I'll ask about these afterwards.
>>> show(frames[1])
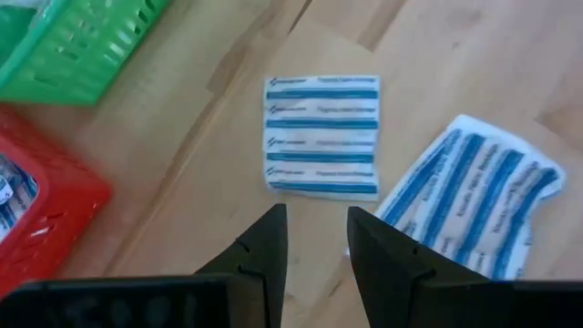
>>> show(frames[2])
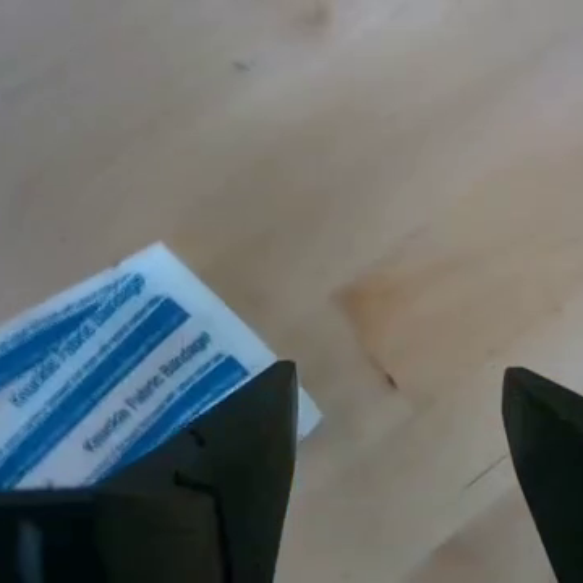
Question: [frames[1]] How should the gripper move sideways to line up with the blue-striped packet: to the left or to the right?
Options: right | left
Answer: right

